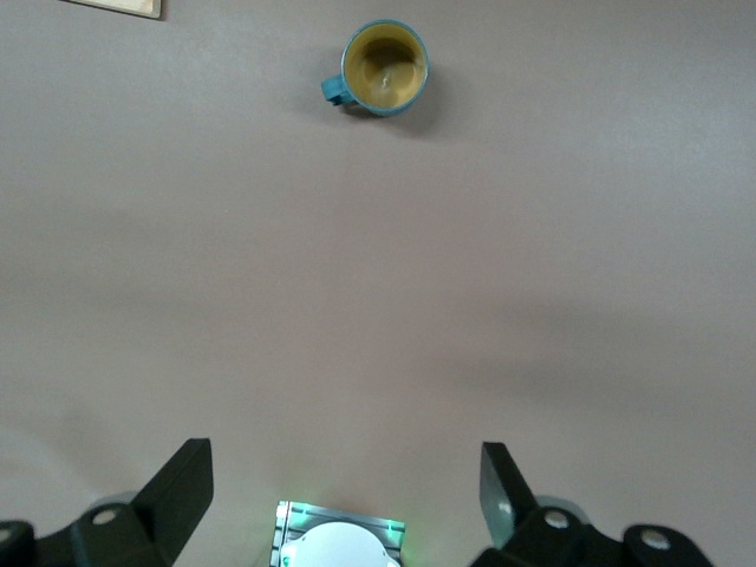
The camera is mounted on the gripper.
My fingers reach the handle at pixel (337, 95) once I move 0.031 metres to the left, 0.217 metres up and 0.326 metres forward.
